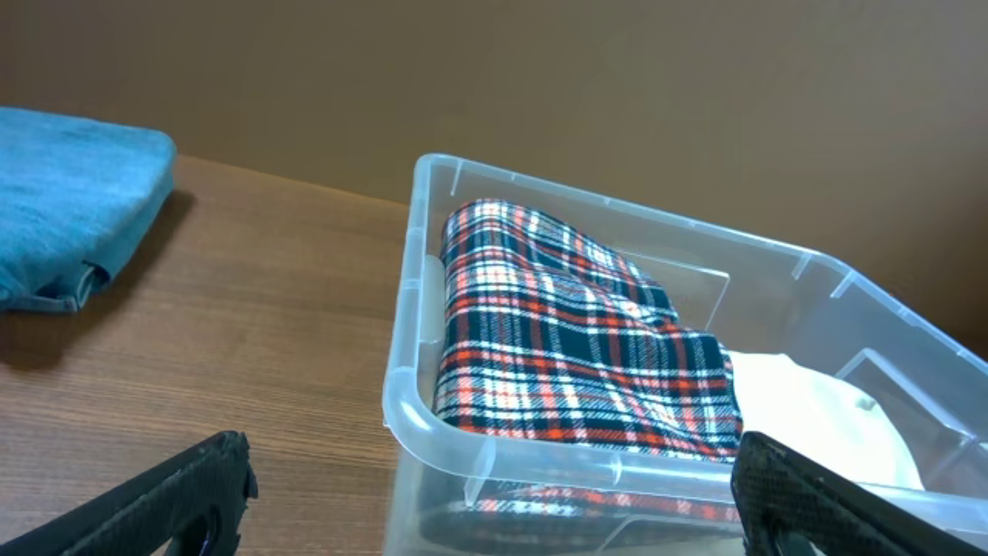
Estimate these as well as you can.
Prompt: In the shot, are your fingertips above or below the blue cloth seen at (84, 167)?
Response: below

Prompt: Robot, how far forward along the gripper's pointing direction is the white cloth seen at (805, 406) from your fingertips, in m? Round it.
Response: ~0.20 m

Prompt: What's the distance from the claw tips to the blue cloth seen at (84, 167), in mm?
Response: ~442 mm

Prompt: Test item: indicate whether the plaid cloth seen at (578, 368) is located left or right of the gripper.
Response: right

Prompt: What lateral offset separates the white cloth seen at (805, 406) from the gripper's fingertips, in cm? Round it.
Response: right 22 cm

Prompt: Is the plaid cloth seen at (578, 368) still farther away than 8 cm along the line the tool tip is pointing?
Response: yes

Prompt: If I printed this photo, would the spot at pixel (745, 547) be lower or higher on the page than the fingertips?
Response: lower

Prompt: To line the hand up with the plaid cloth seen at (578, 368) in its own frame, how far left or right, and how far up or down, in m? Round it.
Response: right 0.04 m, down 0.08 m

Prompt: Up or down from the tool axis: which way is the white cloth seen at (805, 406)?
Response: down

